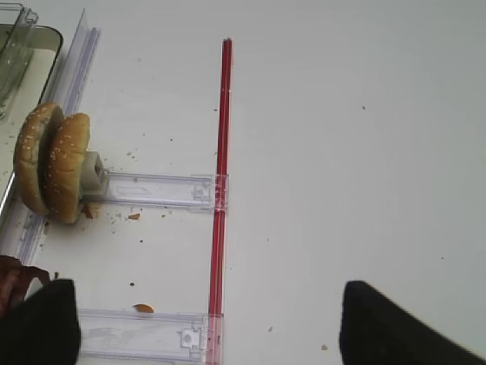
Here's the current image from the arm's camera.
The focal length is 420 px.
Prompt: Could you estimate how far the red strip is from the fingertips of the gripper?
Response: Roughly 26.2 centimetres.

